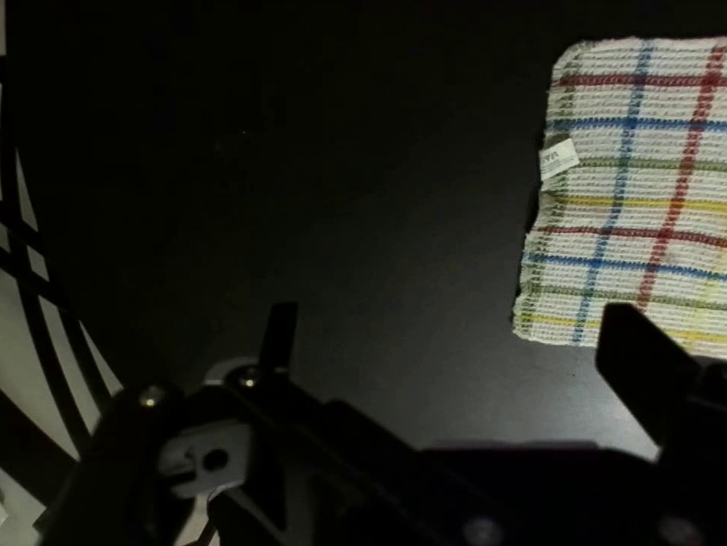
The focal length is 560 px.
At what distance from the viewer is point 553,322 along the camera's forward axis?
0.482 meters

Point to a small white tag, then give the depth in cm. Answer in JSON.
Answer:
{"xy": [559, 158], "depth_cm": 41.1}

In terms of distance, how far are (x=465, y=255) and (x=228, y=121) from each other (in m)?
0.228

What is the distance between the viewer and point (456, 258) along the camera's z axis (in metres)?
0.475

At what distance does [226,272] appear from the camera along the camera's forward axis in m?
0.533

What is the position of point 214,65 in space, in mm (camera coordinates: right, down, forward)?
(-119, -165, 440)

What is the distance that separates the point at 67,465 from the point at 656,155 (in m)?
0.657

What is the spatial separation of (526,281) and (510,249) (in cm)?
3.1

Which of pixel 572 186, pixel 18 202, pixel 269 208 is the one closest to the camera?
pixel 572 186

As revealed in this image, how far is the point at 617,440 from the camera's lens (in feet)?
1.749

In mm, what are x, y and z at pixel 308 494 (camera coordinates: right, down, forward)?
(-10, 39, 99)

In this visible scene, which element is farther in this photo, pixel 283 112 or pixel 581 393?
pixel 581 393

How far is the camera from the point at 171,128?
1.556 feet

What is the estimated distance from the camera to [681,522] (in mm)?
71

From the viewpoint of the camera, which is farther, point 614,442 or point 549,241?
point 614,442

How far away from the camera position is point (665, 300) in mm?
453

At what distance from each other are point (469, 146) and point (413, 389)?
0.817 feet

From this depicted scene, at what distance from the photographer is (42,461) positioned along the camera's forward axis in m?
0.605
